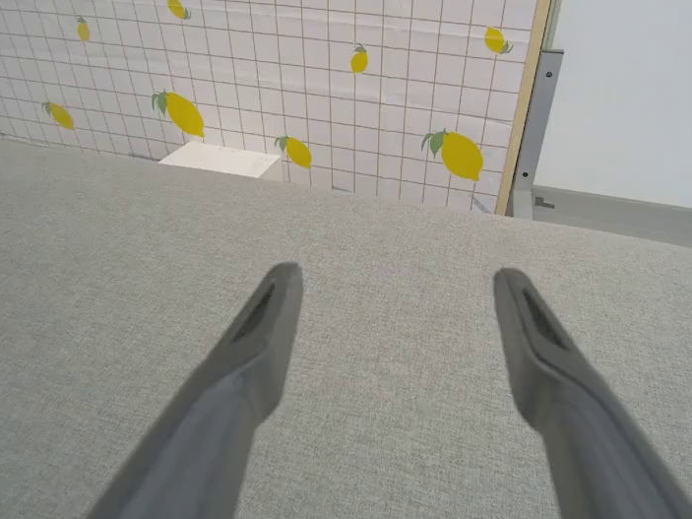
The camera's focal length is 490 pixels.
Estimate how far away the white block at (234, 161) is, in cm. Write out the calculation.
True size: about 24.1 cm
Opposite edges: (172, 152), (280, 168)
Apparent size = sqrt((280 - 172)^2 + (168 - 152)^2) = 109 px
Depth = focal length * true size / apparent size = 490 * 24.1 / 109 = 108.3 cm
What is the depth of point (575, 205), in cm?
114.9
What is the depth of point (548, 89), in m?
1.010
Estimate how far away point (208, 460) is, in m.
0.069
